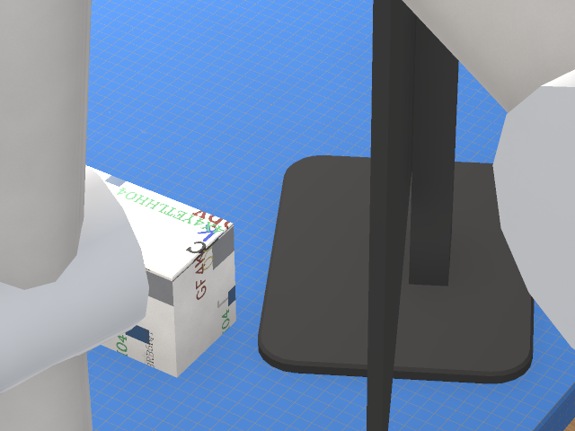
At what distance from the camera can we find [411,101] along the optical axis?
1454 mm

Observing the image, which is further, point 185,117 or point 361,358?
point 185,117

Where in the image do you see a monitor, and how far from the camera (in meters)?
[445,265], 1.518 meters

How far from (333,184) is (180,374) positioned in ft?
0.678

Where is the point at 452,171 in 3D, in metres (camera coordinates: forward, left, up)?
(1.474, -0.101, 0.027)

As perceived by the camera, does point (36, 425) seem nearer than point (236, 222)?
Yes

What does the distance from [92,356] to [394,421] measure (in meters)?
0.195

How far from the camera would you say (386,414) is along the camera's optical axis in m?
1.295

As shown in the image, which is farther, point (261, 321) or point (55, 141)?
point (261, 321)

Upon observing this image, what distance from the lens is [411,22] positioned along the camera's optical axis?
1381mm

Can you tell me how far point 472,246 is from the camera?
5.121 ft

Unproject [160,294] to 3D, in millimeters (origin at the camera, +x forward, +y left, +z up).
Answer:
(1441, 76, -48)

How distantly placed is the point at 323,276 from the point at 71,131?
0.431 m

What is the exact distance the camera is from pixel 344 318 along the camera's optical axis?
150.4 centimetres

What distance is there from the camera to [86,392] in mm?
1270

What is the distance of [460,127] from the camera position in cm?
168.5

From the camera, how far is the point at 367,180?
1619 mm

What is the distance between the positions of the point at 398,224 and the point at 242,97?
0.411 metres
